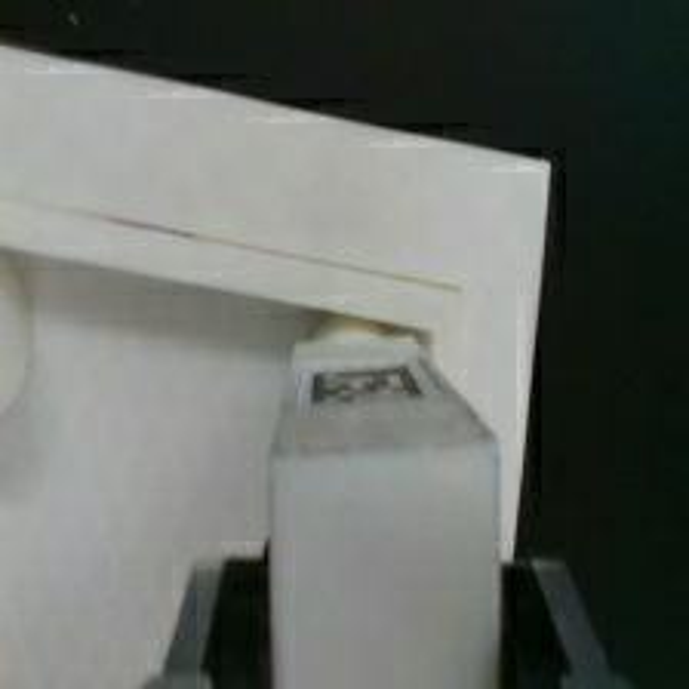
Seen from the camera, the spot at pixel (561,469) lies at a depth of 16.1 cm.
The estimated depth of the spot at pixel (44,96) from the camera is 11.8 cm.
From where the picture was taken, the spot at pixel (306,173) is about 12.3 cm away.
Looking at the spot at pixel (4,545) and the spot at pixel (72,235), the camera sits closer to the spot at pixel (72,235).
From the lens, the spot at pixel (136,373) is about 15.3 cm away.
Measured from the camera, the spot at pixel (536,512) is 16.3 cm away.
